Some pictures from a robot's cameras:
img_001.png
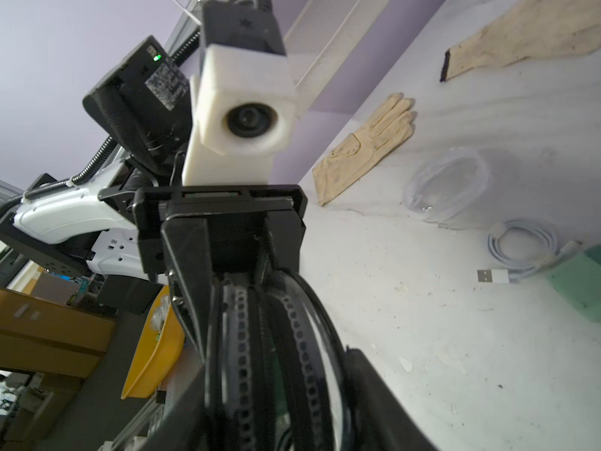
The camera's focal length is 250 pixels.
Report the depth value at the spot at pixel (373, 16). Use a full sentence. The camera is separated from the spot at pixel (373, 16) by 46.4 cm.
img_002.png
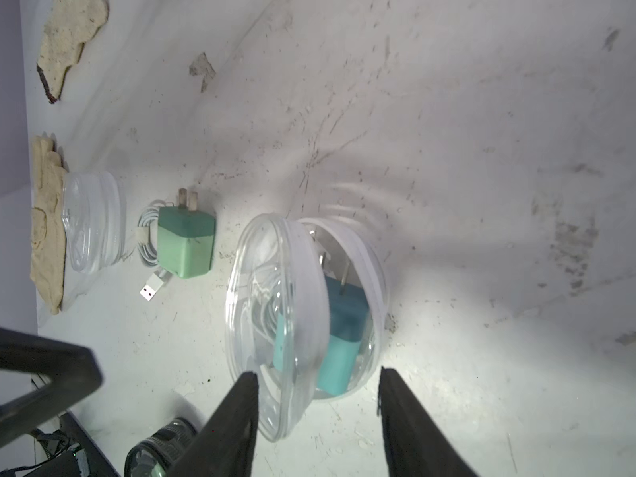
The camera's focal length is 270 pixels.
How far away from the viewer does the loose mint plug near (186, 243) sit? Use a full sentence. Along the camera's viewing axis, the loose mint plug near (186, 243) is 19.6 cm out.
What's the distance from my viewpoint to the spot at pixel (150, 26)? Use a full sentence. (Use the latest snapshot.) The spot at pixel (150, 26) is at a depth of 24.8 cm.
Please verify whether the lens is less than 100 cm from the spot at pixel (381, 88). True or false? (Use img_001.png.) true
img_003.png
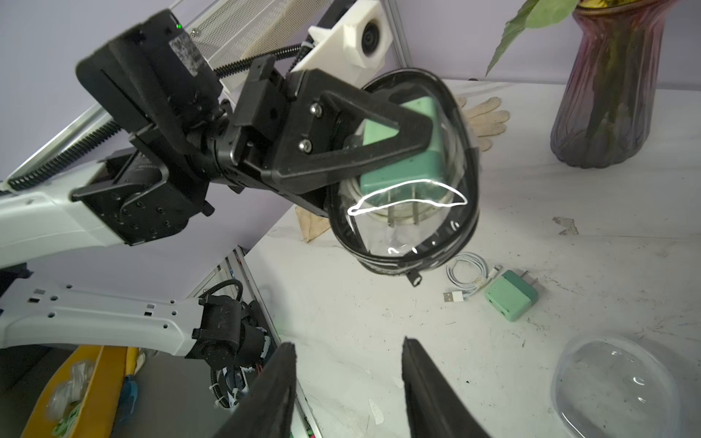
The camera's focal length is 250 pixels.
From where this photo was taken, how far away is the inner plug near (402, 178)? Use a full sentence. In this image, the depth of the inner plug near (402, 178) is roughly 11.8 cm.
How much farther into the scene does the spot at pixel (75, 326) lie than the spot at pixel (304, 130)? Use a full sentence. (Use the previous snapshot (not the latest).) The camera's distance to the spot at pixel (75, 326) is greater than its distance to the spot at pixel (304, 130) by 24.0 cm.
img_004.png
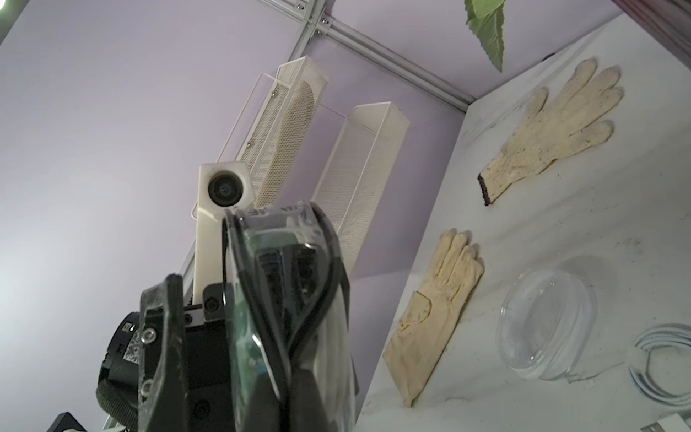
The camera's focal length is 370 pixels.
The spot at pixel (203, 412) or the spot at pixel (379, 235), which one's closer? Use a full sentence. When the spot at pixel (379, 235) and the spot at pixel (203, 412) are compared by distance to the camera, the closer is the spot at pixel (203, 412).
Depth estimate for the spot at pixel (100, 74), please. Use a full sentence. From the viewpoint of this photo, the spot at pixel (100, 74) is 66.2 cm away.
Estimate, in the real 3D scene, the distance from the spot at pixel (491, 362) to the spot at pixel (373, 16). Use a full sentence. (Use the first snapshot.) The distance from the spot at pixel (491, 362) to the spot at pixel (373, 16) is 52.3 cm.
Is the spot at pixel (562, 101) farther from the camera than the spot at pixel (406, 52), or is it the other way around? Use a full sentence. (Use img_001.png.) Between the spot at pixel (562, 101) and the spot at pixel (406, 52), the object deeper in the scene is the spot at pixel (406, 52).
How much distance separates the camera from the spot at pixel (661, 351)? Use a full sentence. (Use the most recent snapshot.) From the lens, the spot at pixel (661, 351) is about 34.6 cm away.
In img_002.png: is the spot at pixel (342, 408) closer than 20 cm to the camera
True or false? true
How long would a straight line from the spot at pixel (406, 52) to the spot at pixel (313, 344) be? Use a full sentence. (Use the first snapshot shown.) From the spot at pixel (406, 52) to the spot at pixel (313, 344) it is 70.1 cm.
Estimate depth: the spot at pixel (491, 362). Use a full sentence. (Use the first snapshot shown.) The spot at pixel (491, 362) has a depth from the camera of 26.2 cm.
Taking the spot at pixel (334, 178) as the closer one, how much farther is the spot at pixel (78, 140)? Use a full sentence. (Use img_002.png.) Along the optical axis, the spot at pixel (78, 140) lies beyond the spot at pixel (334, 178) by 20.1 cm.
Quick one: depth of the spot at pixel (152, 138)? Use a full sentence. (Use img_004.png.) The scene depth at the spot at pixel (152, 138) is 68.4 cm.
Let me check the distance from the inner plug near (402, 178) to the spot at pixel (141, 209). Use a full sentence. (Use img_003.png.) The distance of the inner plug near (402, 178) from the spot at pixel (141, 209) is about 20.8 cm.
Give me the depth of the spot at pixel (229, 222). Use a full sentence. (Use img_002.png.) As far as I can tell, the spot at pixel (229, 222) is 20.7 cm from the camera.
